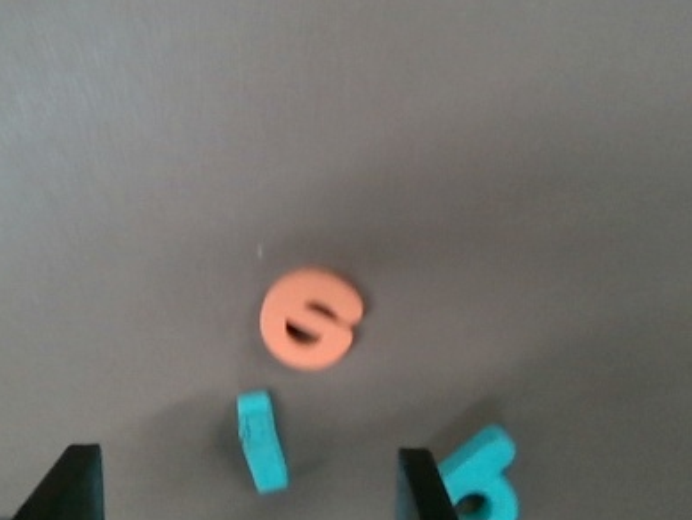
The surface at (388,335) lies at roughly 19.4 centimeters from the camera.
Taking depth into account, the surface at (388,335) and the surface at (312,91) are 7.0 centimeters apart.
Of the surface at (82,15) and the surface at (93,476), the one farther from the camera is the surface at (82,15).
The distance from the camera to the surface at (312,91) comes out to 18.3 centimeters.
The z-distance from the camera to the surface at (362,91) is 18.4 centimeters.
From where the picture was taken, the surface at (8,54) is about 17.7 centimeters away.
